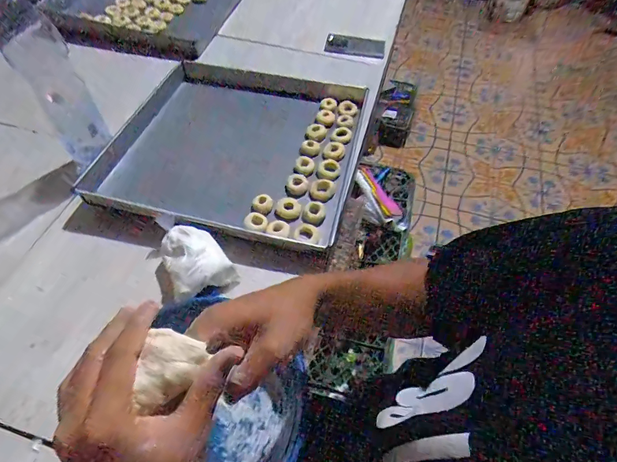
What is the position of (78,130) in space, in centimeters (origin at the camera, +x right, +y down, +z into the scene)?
(-43.3, -19.0, 69.5)

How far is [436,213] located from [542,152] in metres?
1.046

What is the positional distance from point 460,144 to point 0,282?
8.262 ft

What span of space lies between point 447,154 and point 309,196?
2039 millimetres

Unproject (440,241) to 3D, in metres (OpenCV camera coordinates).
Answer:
(0.708, 0.054, 1.982)

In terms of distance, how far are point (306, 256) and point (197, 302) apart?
21.8cm

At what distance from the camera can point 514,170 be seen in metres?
2.314

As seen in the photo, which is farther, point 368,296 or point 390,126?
point 390,126

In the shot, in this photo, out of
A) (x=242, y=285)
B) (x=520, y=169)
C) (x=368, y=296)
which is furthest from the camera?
(x=520, y=169)

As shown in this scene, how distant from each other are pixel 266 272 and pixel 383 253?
34.2 centimetres

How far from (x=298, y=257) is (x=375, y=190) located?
39.2 centimetres

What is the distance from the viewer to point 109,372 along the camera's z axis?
23.7 cm

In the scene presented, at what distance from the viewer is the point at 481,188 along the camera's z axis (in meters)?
2.140

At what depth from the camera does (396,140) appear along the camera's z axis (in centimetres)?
222.7

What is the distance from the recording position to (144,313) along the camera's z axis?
0.279m

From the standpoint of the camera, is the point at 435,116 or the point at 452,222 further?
the point at 435,116

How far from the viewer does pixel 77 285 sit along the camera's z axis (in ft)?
2.095

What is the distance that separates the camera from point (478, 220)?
78.01 inches

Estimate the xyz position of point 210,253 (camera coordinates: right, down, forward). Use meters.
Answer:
(-0.158, 0.037, 0.595)

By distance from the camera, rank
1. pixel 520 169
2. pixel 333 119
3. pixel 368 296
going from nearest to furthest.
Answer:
pixel 368 296 → pixel 333 119 → pixel 520 169

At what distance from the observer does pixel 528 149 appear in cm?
242.2

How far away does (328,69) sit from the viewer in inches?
43.46
